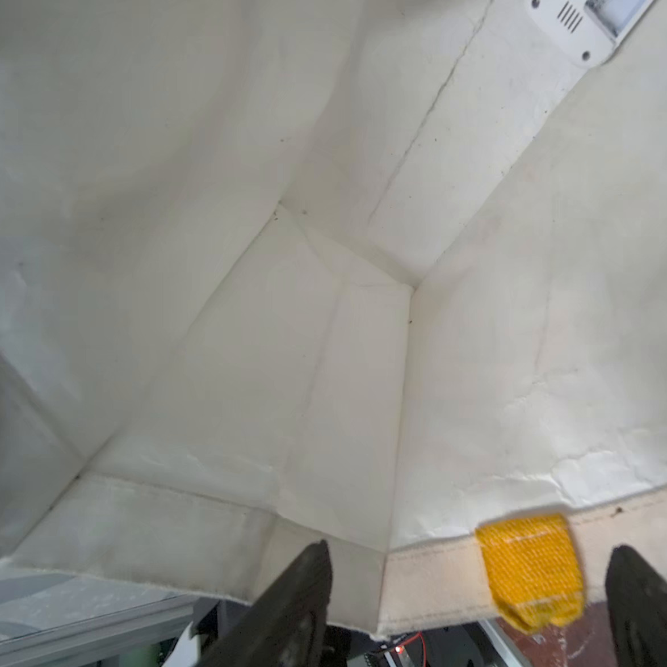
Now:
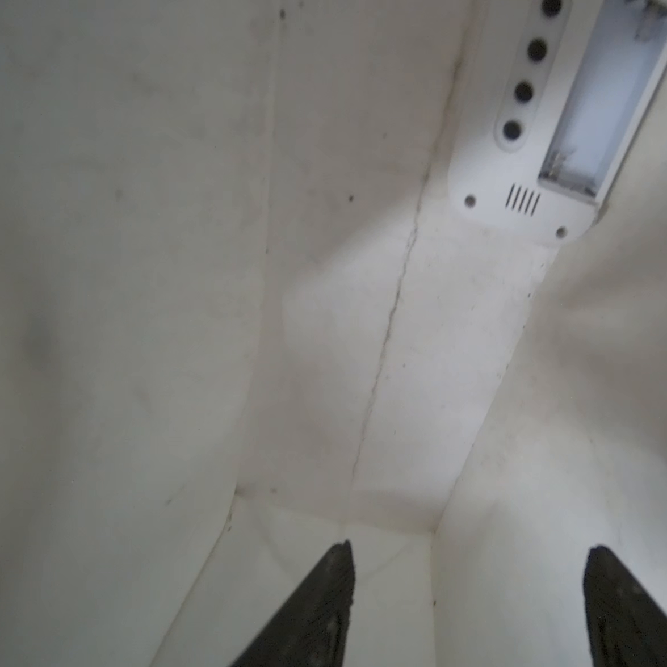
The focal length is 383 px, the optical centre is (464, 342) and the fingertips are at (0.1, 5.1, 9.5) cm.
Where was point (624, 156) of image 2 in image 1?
[643, 13]
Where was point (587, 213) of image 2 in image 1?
[607, 47]
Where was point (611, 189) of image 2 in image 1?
[627, 36]
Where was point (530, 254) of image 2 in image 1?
[558, 76]
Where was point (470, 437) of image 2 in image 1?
[465, 220]
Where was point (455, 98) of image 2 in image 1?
out of view
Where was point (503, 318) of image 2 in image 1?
[521, 125]
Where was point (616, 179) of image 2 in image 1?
[632, 29]
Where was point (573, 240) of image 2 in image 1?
[591, 67]
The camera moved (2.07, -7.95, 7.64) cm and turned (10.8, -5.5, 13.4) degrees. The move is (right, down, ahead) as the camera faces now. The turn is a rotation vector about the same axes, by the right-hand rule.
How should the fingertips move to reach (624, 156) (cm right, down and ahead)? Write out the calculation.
In image 1: (643, 13)
Lens distortion: small, but non-square pixels can throw off triangulation
Depth ≈ 13.9 cm
Right of the camera ≈ 5.8 cm
Down from the camera ≈ -6.3 cm
From the fingertips = (right, down, depth) − fingertips = (5.8, -6.3, 13.9) − (0.1, 5.1, 9.5) = (5.7, -11.4, 4.4) cm
Between the fingers? no
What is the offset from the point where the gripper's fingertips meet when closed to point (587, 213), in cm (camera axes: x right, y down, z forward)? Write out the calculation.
In image 1: (607, 47)
Lens distortion: small, but non-square pixels can throw off triangulation
Depth ≈ 15.0 cm
Right of the camera ≈ 4.8 cm
Down from the camera ≈ -4.7 cm
From the fingertips = (right, down, depth) − fingertips = (4.8, -4.7, 15.0) − (0.1, 5.1, 9.5) = (4.7, -9.8, 5.5) cm
Between the fingers? no
